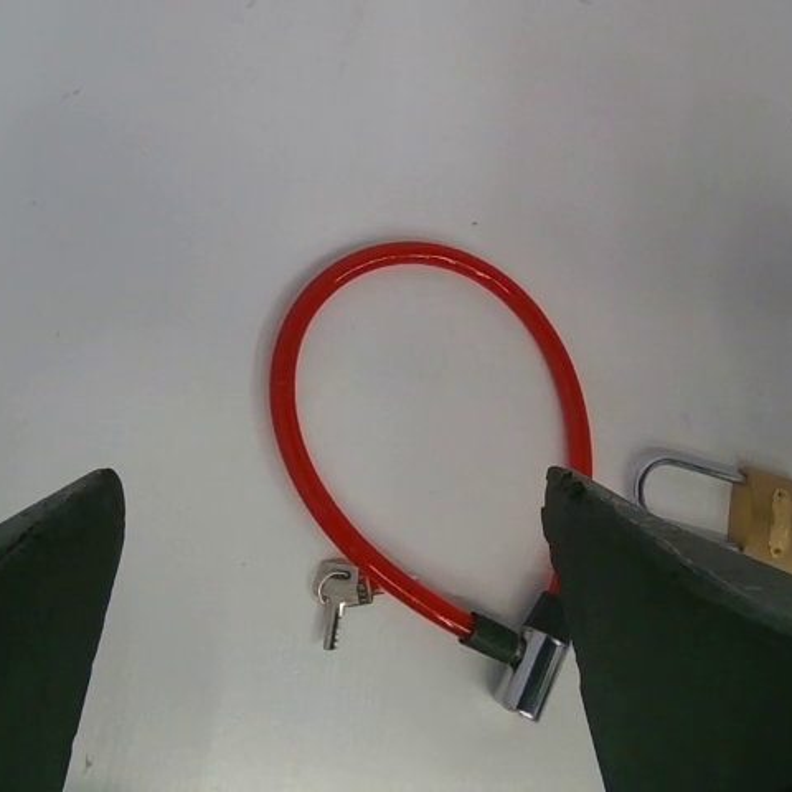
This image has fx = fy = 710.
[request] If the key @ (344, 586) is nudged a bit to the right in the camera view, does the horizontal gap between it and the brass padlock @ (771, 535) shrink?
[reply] Yes
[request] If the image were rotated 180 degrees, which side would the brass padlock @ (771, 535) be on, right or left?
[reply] Left
